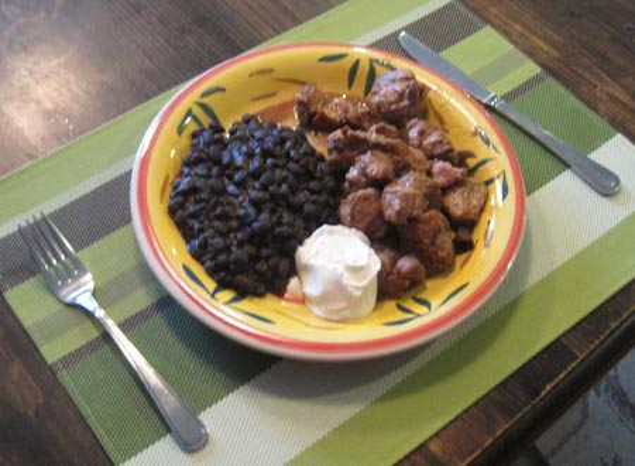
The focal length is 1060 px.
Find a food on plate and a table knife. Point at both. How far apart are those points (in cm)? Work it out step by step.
Food on plate: at (318, 194), depth ~ 72.6 cm
Table knife: at (518, 119), depth ~ 80.4 cm
Difference across the image ~ 16.4 cm
Depth difference = 80.4 - 72.6 = 7.8 cm
Total distance = sqrt(difference across the image**2 + depth difference**2) = sqrt(16.4**2 + 7.8**2) = 18.2 cm
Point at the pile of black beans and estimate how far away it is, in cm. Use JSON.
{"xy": [251, 202], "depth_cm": 70.3}
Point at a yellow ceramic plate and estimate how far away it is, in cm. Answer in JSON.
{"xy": [289, 315], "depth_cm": 68.0}
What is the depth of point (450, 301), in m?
0.672
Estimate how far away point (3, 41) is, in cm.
84.7
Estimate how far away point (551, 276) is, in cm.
72.2
